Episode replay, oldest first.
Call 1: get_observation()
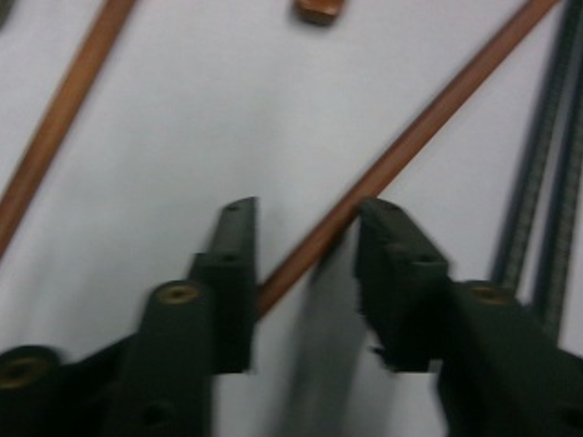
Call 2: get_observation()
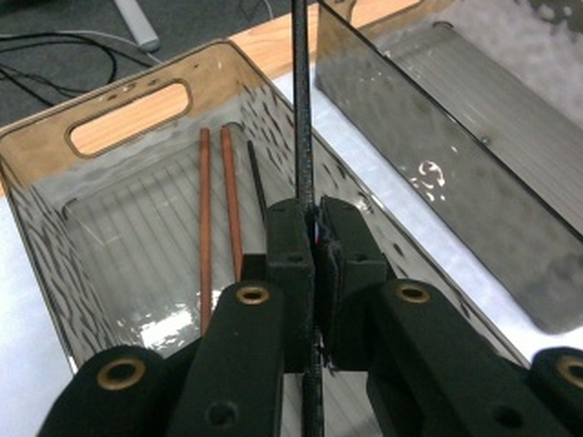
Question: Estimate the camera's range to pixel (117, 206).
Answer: 278 millimeters

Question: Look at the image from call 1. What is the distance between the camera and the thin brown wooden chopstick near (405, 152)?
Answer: 118 millimeters

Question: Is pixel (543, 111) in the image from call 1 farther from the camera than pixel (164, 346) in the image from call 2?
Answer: no

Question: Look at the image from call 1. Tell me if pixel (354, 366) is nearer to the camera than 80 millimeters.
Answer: no

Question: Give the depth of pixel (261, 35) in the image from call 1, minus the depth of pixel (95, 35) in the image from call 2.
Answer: -1179 millimeters

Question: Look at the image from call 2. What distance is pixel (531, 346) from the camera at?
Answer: 238 millimeters

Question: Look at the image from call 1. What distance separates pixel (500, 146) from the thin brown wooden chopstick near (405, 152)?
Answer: 30 millimeters

